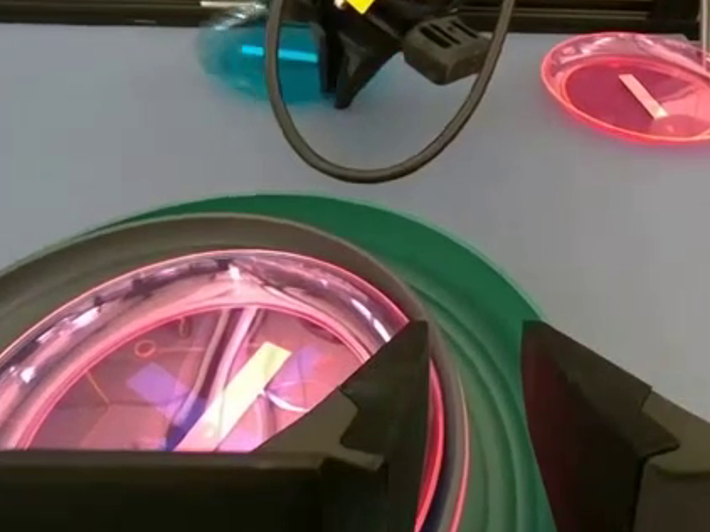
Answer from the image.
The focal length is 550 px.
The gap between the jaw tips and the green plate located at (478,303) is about 12 centimeters.
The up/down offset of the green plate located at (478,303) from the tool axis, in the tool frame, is 4 centimeters down.
